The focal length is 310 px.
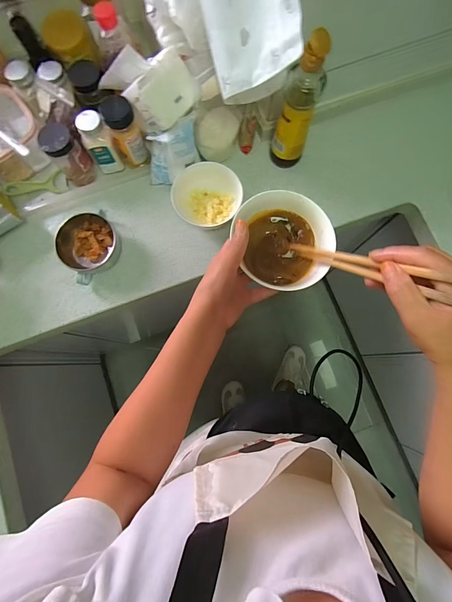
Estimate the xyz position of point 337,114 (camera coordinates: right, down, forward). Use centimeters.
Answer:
(23.6, -39.3, 65.9)

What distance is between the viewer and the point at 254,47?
0.424 metres

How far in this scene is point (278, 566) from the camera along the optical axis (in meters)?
0.198

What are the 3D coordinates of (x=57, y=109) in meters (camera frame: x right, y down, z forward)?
(-0.302, -0.344, 0.560)

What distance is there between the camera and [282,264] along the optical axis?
407 mm

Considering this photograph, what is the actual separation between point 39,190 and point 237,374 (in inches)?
40.39

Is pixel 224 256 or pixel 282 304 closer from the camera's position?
pixel 224 256

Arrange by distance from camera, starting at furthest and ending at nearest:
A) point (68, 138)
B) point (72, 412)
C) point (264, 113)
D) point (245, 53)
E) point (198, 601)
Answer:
point (72, 412) → point (264, 113) → point (68, 138) → point (245, 53) → point (198, 601)

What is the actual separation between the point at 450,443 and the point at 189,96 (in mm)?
584

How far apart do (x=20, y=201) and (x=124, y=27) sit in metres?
0.388

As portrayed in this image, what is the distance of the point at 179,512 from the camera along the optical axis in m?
0.236

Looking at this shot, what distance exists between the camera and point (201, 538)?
0.194 m

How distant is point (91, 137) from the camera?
56.4 centimetres

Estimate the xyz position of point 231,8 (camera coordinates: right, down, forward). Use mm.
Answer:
(8, -395, 421)

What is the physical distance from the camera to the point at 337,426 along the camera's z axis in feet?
1.400

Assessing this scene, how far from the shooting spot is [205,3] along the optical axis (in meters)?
0.435

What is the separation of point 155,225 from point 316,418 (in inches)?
17.83

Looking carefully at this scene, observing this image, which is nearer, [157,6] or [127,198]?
[157,6]

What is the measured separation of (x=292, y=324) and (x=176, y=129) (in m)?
1.048

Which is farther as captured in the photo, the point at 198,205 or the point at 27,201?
the point at 27,201

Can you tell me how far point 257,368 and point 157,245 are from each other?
3.057ft

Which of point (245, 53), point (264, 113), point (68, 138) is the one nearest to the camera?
point (245, 53)

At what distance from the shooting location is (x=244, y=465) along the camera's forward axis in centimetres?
27.5
